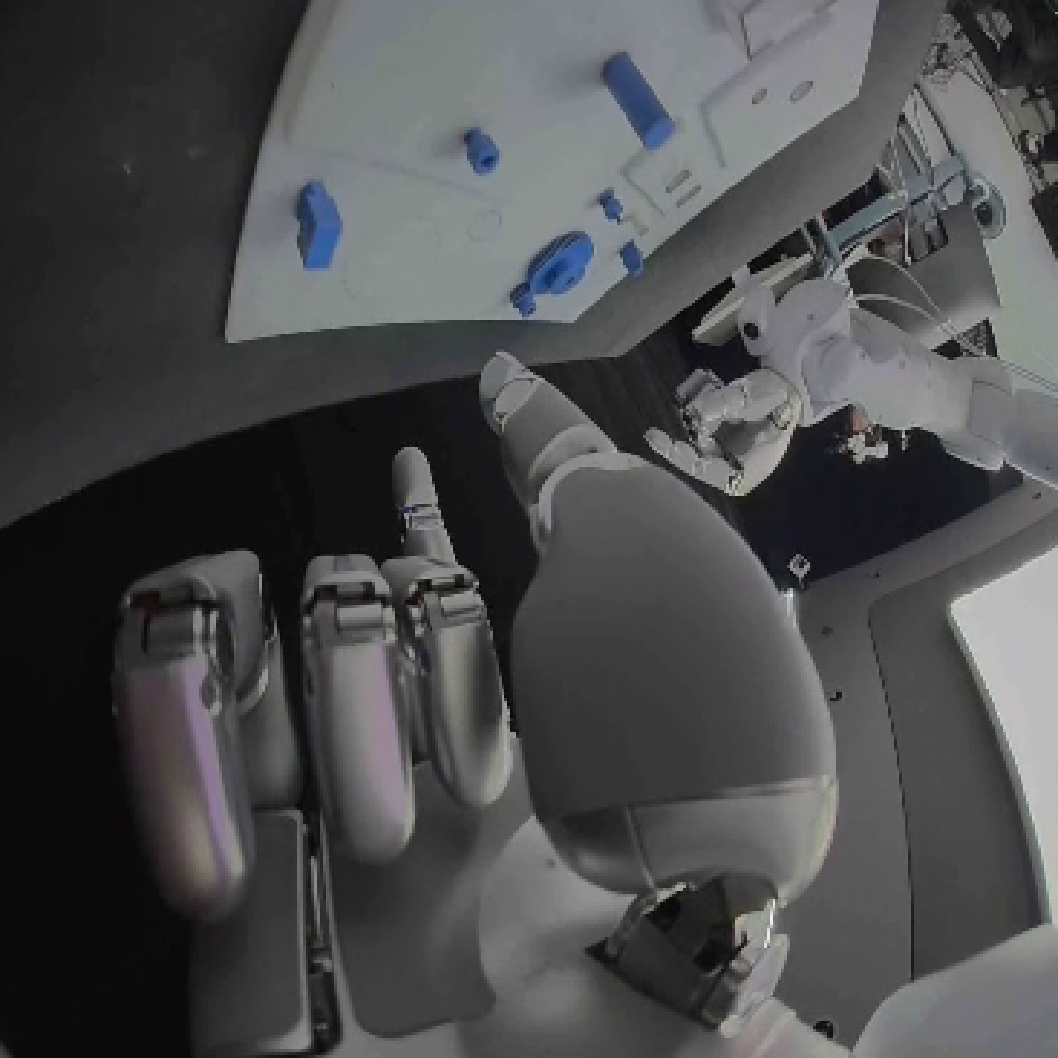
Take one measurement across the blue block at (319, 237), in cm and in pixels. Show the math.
Actual size ≈ 3.1 cm
Edge pixels: (319, 183), (319, 269)
Size in the image = 269 - 183 = 86 px
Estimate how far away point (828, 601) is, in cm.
218.5
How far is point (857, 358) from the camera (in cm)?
28.2
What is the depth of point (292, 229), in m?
0.140
